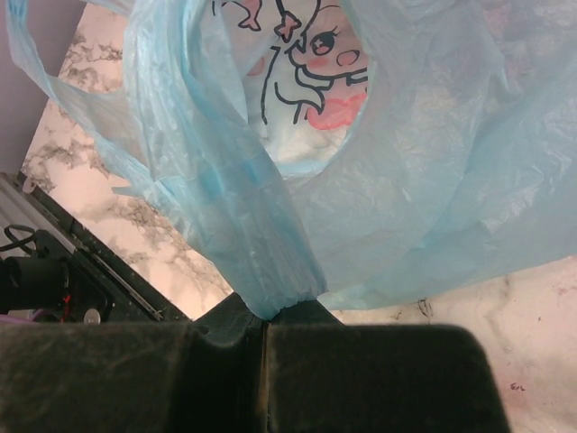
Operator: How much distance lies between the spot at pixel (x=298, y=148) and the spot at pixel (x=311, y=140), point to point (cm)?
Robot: 1.4 cm
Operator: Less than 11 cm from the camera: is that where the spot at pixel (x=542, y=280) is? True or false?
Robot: false
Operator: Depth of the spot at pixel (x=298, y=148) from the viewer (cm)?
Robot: 31.3 cm
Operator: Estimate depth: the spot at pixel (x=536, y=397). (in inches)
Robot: 8.2 in
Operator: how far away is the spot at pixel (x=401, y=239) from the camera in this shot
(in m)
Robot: 0.229 m
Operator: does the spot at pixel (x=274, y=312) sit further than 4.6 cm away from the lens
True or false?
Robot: true
